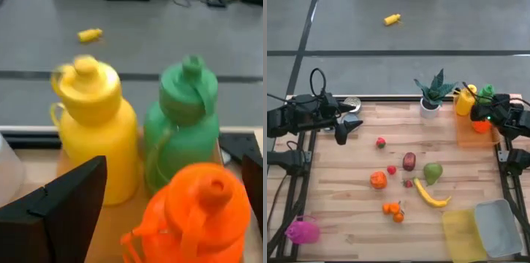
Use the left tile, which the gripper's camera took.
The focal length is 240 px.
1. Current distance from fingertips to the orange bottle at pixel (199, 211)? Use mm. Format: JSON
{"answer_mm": 28}
